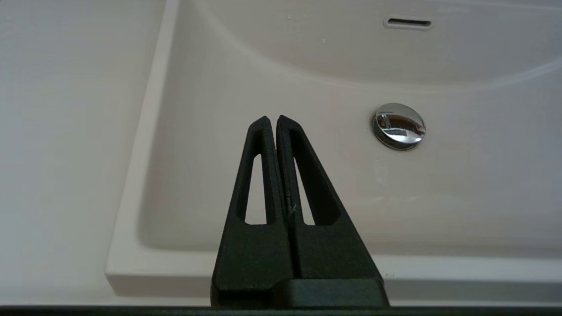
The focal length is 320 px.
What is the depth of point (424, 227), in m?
0.364
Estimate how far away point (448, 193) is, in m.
0.389
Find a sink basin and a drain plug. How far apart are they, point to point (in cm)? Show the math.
Sink basin: at (309, 41), depth ≈ 44.7 cm
Drain plug: at (397, 121), depth ≈ 43.4 cm
Difference across the image ≈ 16.3 cm
Depth difference = 44.7 − 43.4 = 1.3 cm
Straight-line distance = √(difference across the image² + depth difference²) = √(16.3² + 1.3²) = 16.4 cm
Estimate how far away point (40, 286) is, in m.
0.246
